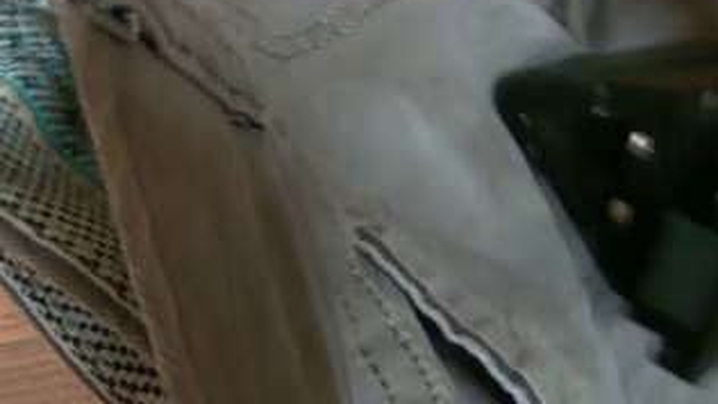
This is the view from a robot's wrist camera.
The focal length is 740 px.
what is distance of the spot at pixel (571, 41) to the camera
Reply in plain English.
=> From the lens, the spot at pixel (571, 41) is about 25.2 centimetres away.
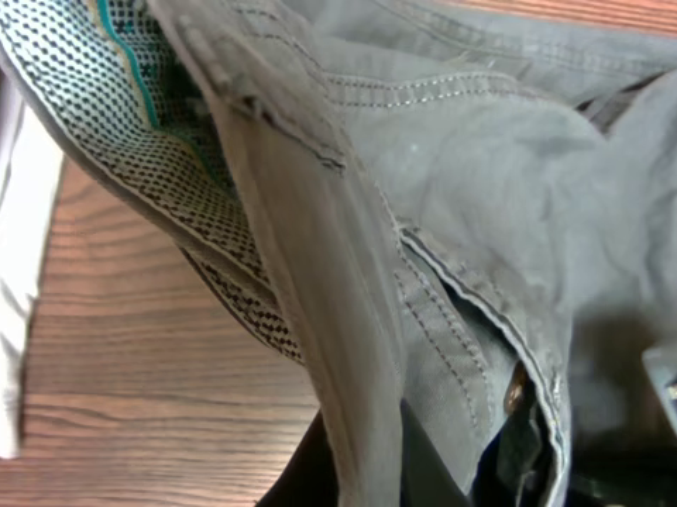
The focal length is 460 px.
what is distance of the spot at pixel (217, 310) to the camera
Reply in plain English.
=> From the lens, the spot at pixel (217, 310) is about 24.2 centimetres away.
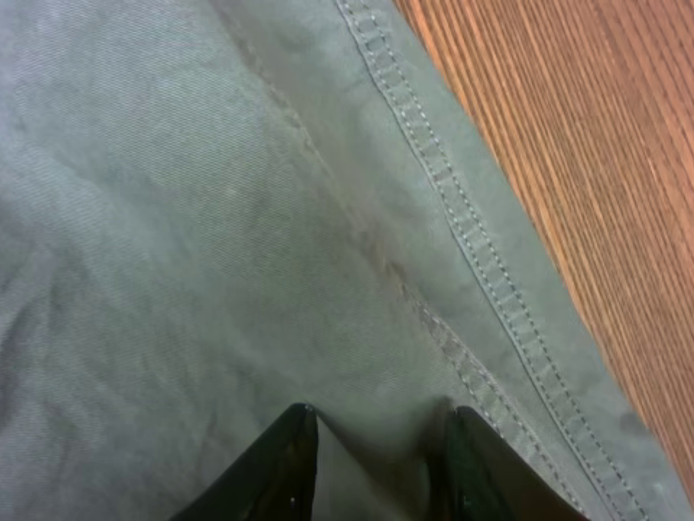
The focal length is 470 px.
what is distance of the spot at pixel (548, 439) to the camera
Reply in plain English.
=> From the lens, the spot at pixel (548, 439) is about 14.5 centimetres away.
